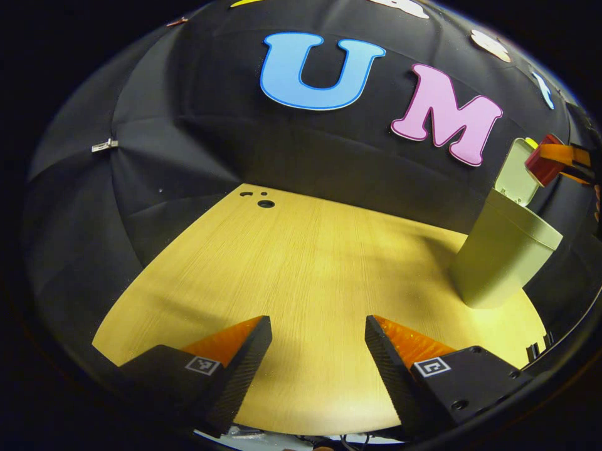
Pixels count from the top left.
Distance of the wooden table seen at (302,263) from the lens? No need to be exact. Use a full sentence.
Seen from the camera, the wooden table seen at (302,263) lies at a depth of 42 cm.
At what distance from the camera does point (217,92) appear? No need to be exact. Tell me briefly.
The camera is separated from point (217,92) by 44 cm.
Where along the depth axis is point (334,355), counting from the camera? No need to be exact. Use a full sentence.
From where the picture was taken, point (334,355) is about 23 cm away.
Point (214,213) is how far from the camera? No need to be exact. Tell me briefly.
Point (214,213) sits 54 cm from the camera.
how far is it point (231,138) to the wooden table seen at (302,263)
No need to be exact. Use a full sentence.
Going straight from point (231,138) to the wooden table seen at (302,263) covers 49 cm.
